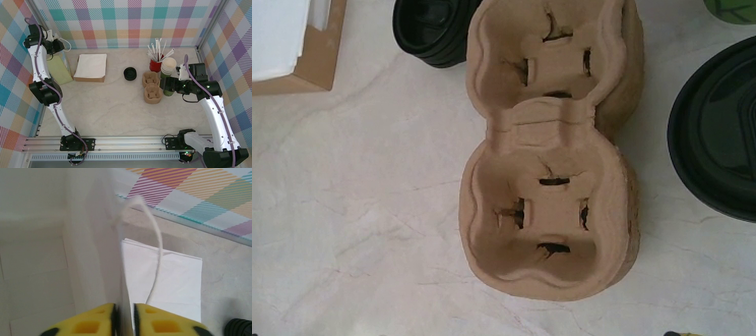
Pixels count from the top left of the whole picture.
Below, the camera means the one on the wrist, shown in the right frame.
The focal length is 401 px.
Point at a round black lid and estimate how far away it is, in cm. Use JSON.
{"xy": [733, 143], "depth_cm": 17.9}
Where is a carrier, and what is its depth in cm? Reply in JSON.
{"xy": [550, 132], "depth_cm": 24.4}
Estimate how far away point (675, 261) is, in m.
0.292
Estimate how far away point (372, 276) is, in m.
0.449
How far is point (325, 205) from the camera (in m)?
0.502
